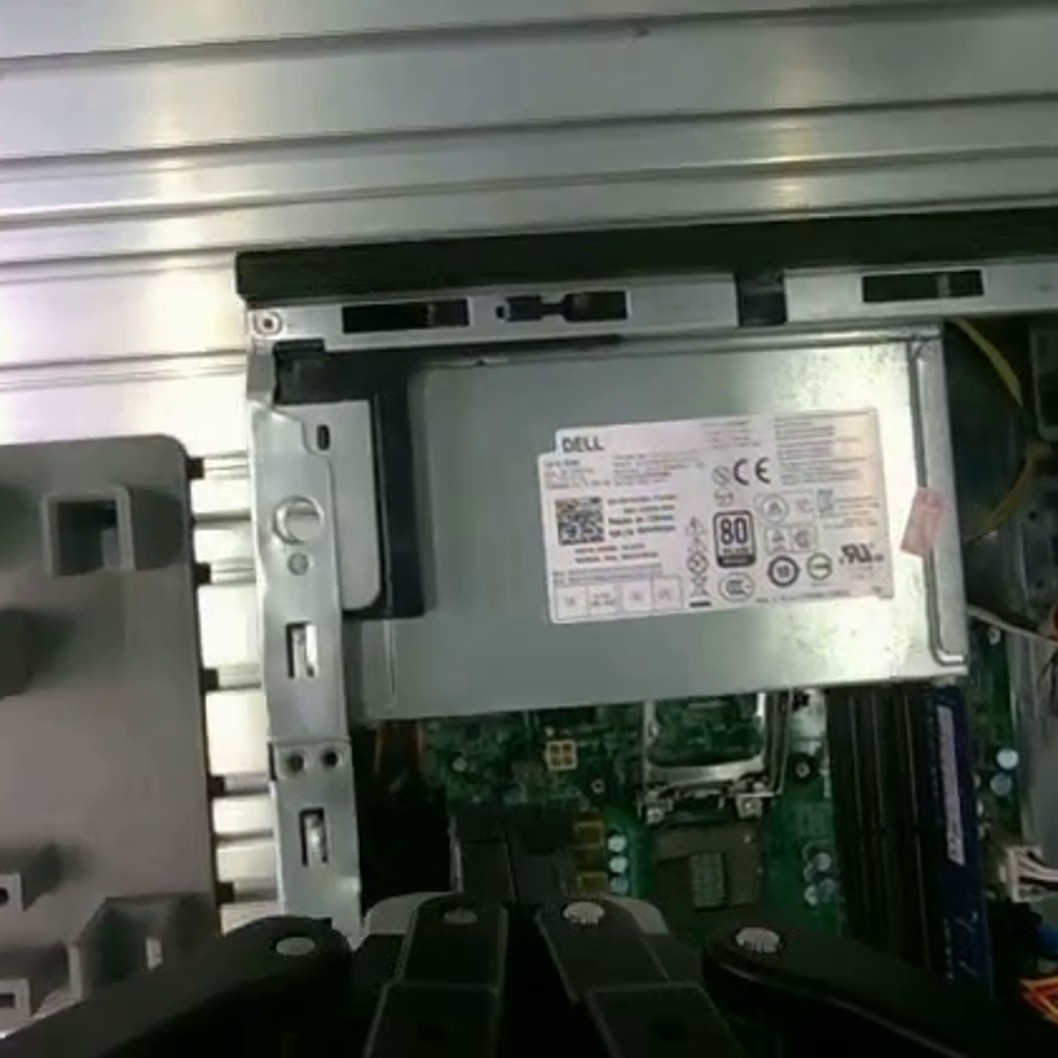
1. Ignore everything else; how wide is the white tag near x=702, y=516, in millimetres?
Somewhere near 42mm.
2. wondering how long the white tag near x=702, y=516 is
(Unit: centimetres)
close to 7.6cm
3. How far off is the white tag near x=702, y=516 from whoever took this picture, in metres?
Its depth is about 0.221m.
